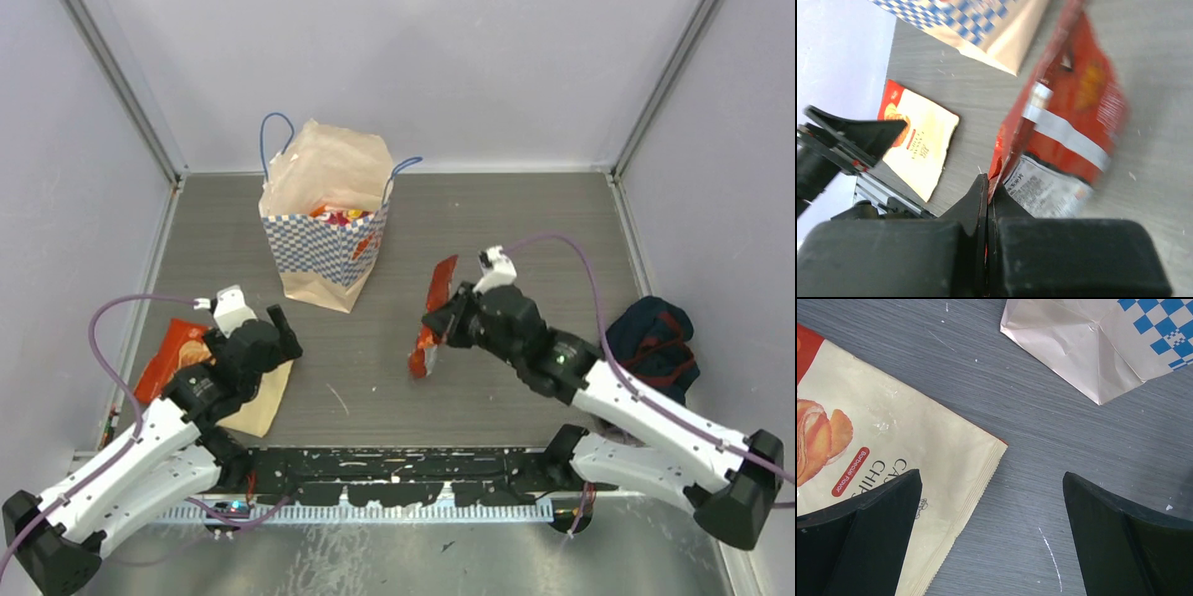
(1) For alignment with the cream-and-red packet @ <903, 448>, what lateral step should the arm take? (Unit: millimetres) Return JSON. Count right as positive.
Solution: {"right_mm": -86}
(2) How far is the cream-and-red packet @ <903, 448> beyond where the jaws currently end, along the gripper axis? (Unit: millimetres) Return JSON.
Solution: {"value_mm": 65}
